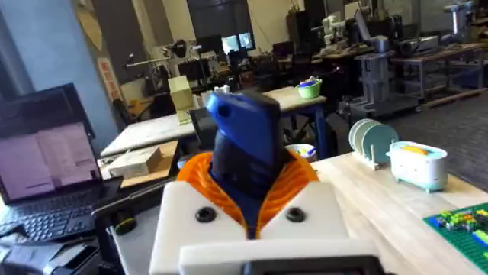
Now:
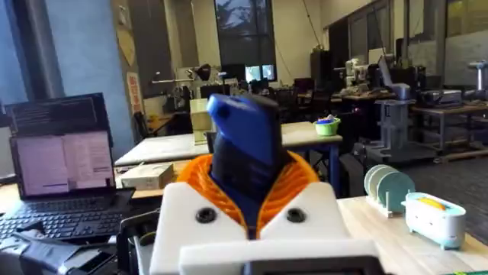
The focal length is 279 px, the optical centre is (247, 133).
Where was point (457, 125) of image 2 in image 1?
[435, 72]
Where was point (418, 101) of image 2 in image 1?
[396, 52]
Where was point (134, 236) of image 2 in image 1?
[110, 226]
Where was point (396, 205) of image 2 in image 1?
[382, 156]
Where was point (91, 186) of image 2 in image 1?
[77, 181]
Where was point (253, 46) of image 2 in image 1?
[227, 15]
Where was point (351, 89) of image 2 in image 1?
[330, 48]
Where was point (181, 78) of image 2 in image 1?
[157, 57]
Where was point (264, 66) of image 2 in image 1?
[240, 35]
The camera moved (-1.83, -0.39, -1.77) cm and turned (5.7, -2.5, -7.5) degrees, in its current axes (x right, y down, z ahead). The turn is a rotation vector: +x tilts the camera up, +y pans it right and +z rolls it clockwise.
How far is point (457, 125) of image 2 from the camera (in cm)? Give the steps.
In image 1: (435, 72)
Lens distortion: small
Corrected for the turn = (435, 72) rotated by (-5.7, 2.5, 7.5) degrees = (455, 125)
Shift in x = 455 - 457 = -2 px, too small to triangulate
Depth by eye: about 423.5 cm
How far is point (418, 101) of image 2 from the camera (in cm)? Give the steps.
In image 1: (396, 52)
Lens distortion: small
Corrected for the turn = (396, 52) rotated by (-5.7, 2.5, 7.5) degrees = (416, 100)
Shift in x = 416 - 418 = -2 px, too small to triangulate
Depth by eye: about 424.4 cm
